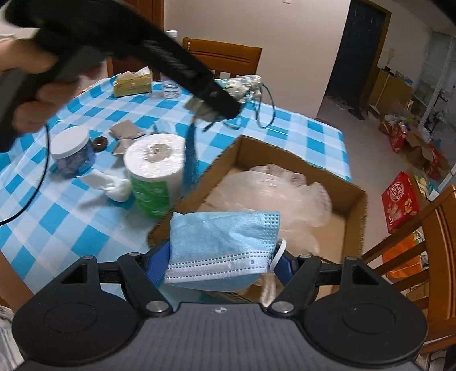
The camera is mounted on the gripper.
Q1. Turn the photo upside down with a half-turn. Is the white-lidded jar at [71, 149] then to the right or left of the blue face mask at [219, 251]? Return JSON.
A1. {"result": "right"}

Q2. Sorting by position in the frame with the highest in the image listed first, which of the white-lidded jar at [71, 149] or the blue face mask at [219, 251] comes first? Return JSON.
A2. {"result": "the white-lidded jar"}

Q3. Suppose a sheet of paper hides the photo's left half. Would most of the white-lidded jar at [71, 149] be hidden? Return JSON.
A3. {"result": "yes"}

Q4. Cutting away the image from the bottom up, is the blue face mask at [219, 251] gone before the white-lidded jar at [71, 149]? Return JSON.
A4. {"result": "yes"}

